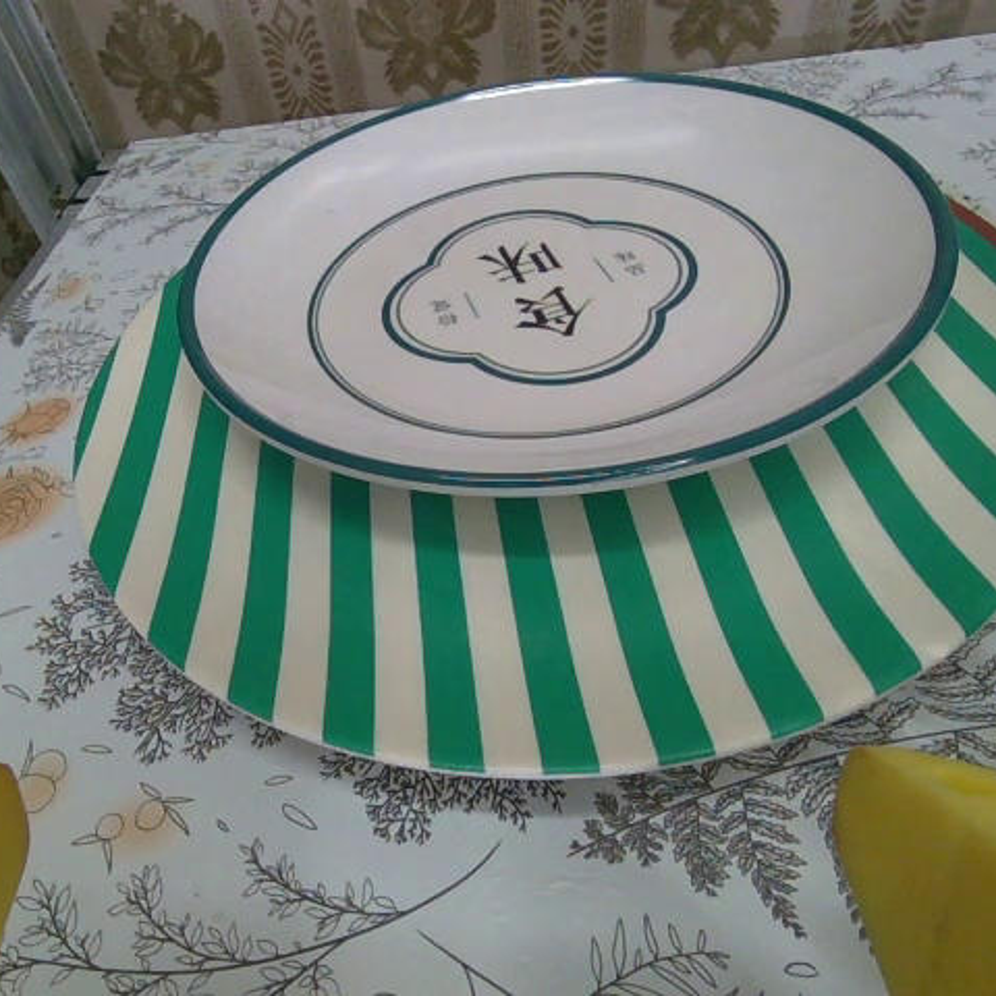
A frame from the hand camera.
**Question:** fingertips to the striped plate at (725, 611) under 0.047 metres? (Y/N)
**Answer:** N

